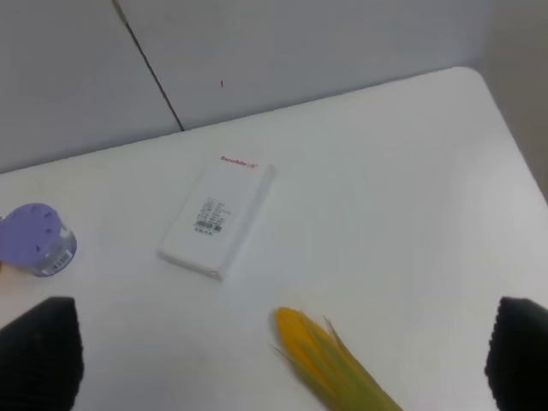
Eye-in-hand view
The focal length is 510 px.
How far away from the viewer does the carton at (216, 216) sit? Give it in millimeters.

576

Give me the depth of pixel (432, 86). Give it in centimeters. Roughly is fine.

65

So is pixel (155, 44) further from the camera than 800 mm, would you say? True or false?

False

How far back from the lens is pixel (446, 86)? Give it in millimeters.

648

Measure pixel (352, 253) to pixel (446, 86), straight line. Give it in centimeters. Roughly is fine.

26

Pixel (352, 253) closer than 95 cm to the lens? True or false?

True

